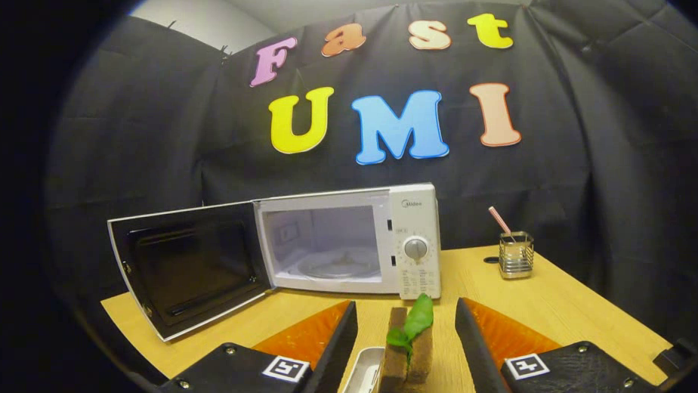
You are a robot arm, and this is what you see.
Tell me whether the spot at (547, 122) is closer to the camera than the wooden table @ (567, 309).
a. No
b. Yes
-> a. No
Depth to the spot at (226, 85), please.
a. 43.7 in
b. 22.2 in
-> a. 43.7 in
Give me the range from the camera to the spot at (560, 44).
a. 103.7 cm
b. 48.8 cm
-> b. 48.8 cm
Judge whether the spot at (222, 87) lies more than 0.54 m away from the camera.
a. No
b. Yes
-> b. Yes
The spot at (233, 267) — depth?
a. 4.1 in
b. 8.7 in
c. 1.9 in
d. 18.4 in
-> d. 18.4 in
